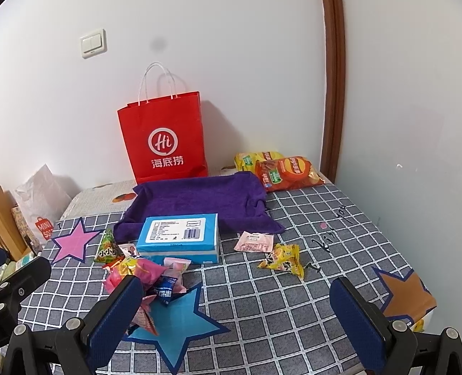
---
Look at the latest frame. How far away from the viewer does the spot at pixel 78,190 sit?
The spot at pixel 78,190 sits 72.6 cm from the camera.
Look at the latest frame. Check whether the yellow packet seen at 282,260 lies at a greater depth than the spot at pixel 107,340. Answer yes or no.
Yes
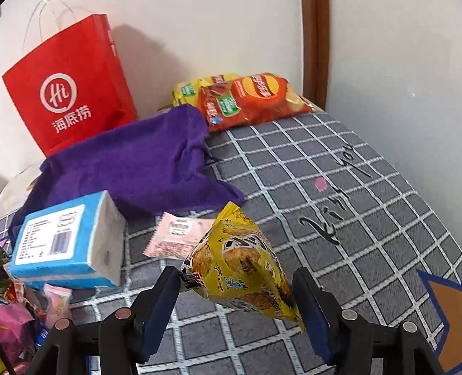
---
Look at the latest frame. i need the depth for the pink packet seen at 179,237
The depth of the pink packet seen at 179,237 is 20.4 cm.
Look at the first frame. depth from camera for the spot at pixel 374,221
The camera is separated from the spot at pixel 374,221 by 60.5 cm.
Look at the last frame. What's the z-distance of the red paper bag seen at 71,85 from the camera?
The distance from the camera to the red paper bag seen at 71,85 is 29.7 cm.
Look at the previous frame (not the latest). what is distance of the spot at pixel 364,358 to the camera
The spot at pixel 364,358 appears at a camera distance of 5.6 cm.
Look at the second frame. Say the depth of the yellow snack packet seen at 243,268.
The yellow snack packet seen at 243,268 appears at a camera distance of 8.7 cm.
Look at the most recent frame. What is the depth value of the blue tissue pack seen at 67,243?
From the lens, the blue tissue pack seen at 67,243 is about 16.4 cm away.
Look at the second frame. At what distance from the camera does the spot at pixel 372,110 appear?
From the lens, the spot at pixel 372,110 is about 40.2 cm away.
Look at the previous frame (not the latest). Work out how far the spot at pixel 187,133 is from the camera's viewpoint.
The camera sees the spot at pixel 187,133 at a depth of 59.3 cm.
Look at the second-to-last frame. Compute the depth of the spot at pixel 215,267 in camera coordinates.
The spot at pixel 215,267 lies at roughly 39.0 cm from the camera.
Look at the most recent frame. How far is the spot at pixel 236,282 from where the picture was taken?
The range from the camera to the spot at pixel 236,282 is 8.8 cm.
